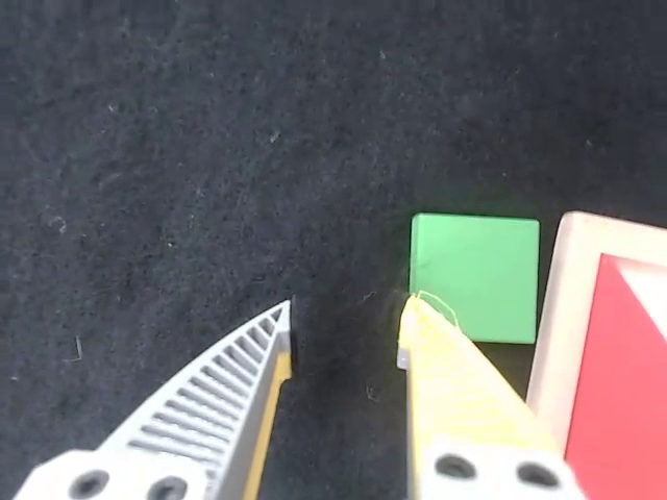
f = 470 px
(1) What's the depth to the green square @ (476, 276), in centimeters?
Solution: 13.2 centimeters
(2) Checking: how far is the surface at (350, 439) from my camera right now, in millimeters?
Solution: 137 millimeters
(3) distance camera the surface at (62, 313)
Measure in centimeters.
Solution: 13.6 centimeters
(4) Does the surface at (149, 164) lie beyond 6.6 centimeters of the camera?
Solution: yes
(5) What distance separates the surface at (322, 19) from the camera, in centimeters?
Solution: 14.0 centimeters
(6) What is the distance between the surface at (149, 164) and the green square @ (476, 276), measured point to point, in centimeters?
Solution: 9.9 centimeters
